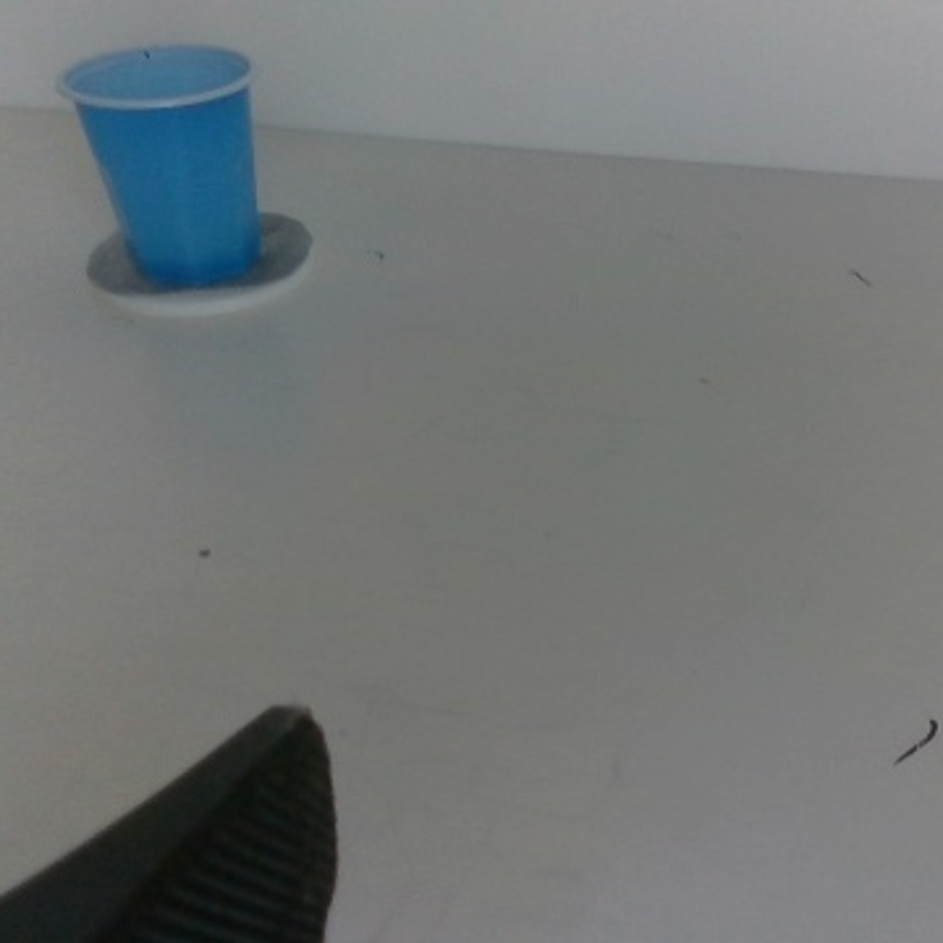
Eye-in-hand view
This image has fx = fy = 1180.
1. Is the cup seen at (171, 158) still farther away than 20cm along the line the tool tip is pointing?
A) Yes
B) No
A
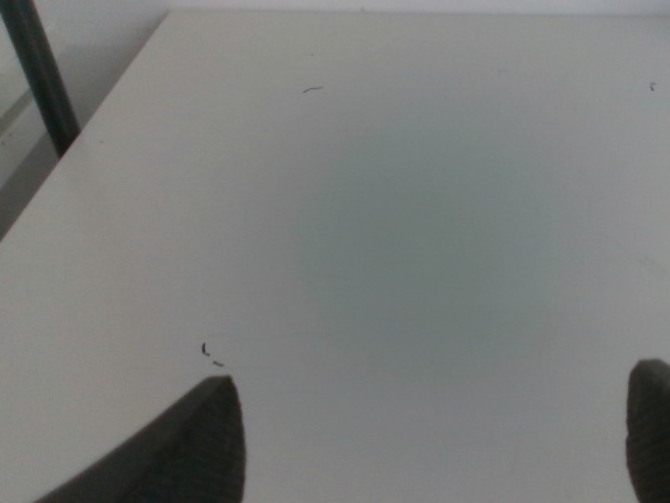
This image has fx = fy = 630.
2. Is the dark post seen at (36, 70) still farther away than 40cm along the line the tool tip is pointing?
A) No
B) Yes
A
